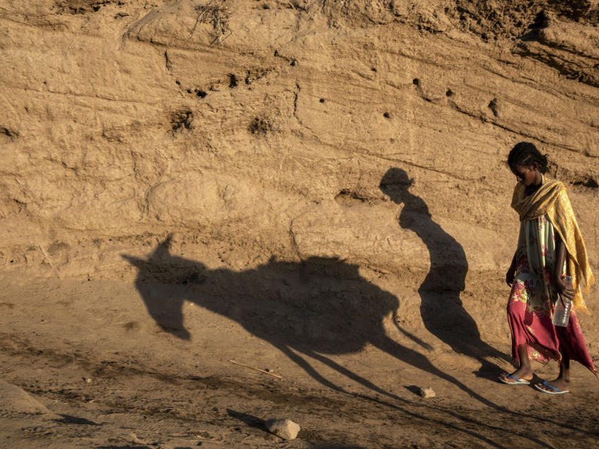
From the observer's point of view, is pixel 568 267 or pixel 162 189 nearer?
pixel 568 267

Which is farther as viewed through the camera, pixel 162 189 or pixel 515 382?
pixel 162 189

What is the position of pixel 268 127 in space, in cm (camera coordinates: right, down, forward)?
(-26, -82, 428)

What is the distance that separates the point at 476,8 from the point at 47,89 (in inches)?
142

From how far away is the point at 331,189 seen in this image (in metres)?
4.37

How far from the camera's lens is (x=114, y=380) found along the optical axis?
2.82 m

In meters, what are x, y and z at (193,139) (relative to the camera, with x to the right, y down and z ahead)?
(-0.89, -0.72, 4.26)

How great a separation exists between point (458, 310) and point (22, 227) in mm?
3684

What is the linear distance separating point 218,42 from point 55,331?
257cm

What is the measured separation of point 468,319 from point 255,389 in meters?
2.12

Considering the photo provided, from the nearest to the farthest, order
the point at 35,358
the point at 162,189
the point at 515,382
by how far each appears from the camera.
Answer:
1. the point at 35,358
2. the point at 515,382
3. the point at 162,189

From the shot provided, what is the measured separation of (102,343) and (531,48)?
4060mm

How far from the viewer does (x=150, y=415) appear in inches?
93.7

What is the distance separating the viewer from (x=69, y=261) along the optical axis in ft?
13.5

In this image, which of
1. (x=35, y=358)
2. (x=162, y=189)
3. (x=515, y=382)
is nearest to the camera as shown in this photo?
(x=35, y=358)

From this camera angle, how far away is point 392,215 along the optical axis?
4418 millimetres

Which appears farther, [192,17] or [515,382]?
[192,17]

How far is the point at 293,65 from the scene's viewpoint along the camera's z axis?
4223 millimetres

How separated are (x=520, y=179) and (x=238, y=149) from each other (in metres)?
2.20

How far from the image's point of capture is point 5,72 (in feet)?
13.5

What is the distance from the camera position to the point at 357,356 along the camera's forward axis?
150 inches

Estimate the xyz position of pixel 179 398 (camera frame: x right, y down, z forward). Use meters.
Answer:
(-0.64, 0.92, 2.69)

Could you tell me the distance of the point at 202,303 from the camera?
4.10 m
